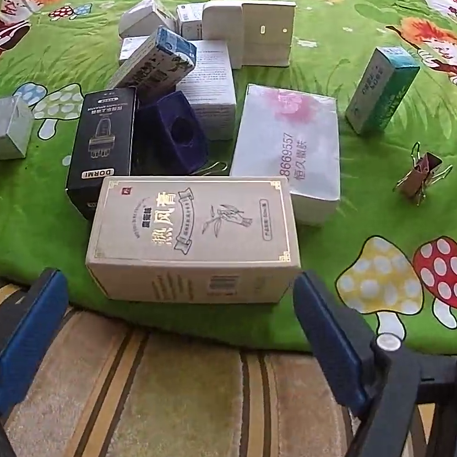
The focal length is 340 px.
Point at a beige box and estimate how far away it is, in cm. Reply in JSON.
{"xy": [193, 239], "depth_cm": 14.8}
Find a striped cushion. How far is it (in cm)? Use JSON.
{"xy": [177, 415], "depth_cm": 12.2}
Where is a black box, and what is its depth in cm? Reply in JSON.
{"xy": [102, 146], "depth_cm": 20.1}
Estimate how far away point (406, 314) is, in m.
0.160
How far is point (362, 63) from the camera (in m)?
0.297
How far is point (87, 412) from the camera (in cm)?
11.7
